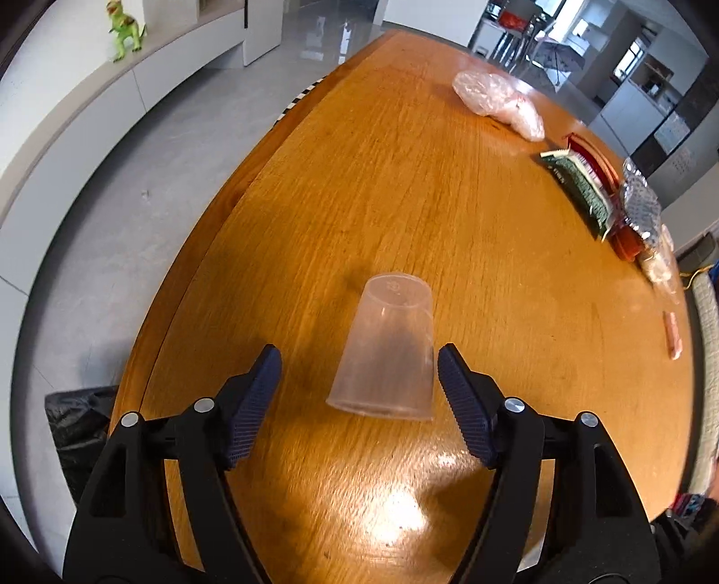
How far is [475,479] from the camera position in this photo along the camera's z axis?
10.9cm

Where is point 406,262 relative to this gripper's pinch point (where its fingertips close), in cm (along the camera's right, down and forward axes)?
(2.5, -4.8, 1.7)

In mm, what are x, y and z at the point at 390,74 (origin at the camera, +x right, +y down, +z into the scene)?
(33, -237, 242)

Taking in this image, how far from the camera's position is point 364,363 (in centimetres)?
12.0

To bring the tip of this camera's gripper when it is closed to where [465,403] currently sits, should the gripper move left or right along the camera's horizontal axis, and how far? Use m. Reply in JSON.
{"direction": "right", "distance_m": 0.035}

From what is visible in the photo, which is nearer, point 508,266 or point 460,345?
point 460,345

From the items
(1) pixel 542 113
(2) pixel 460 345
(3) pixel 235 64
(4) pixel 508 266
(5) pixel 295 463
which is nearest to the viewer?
(5) pixel 295 463

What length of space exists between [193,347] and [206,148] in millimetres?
855

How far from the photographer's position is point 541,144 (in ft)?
0.83

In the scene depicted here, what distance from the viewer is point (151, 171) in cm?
63.6

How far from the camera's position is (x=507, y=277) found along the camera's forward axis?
6.21 inches

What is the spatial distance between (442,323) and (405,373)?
1.36 inches

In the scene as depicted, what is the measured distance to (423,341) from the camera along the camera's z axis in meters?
0.13

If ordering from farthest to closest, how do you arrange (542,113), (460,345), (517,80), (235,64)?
1. (235,64)
2. (517,80)
3. (542,113)
4. (460,345)

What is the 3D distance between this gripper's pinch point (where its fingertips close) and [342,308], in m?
0.03

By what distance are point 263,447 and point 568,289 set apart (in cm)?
22.1

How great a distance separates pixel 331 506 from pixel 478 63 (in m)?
0.60

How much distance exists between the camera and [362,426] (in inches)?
4.42

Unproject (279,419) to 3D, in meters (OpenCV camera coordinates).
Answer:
(-0.035, 0.057, 0.107)

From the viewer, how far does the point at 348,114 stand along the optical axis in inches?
7.60

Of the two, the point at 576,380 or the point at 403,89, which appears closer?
the point at 576,380

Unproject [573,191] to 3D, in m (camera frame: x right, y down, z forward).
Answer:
(0.220, -0.100, 0.213)

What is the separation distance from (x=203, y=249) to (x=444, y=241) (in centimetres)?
13.6

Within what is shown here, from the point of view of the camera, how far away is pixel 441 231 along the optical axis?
161 millimetres

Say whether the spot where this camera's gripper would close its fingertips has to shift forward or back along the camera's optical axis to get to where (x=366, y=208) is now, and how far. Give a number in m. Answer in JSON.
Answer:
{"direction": "forward", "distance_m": 0.027}
